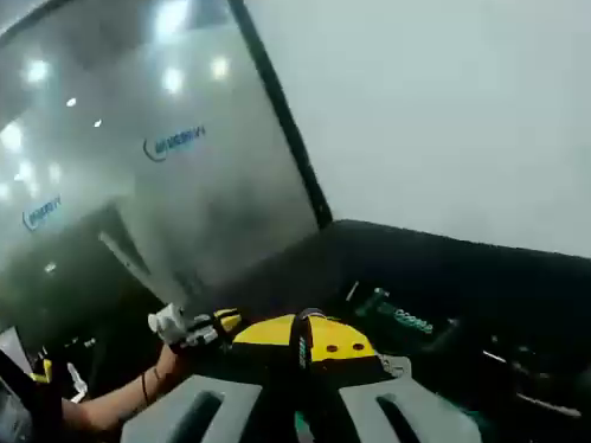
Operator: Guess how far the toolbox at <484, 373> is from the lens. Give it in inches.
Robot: Around 7.8in
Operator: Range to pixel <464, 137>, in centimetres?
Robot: Around 39.9cm
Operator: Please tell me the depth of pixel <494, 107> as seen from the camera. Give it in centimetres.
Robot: Around 30.8cm
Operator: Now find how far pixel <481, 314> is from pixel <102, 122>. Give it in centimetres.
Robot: Around 117.6cm
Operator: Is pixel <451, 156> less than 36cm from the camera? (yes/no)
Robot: No
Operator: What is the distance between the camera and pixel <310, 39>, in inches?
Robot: Around 24.4in
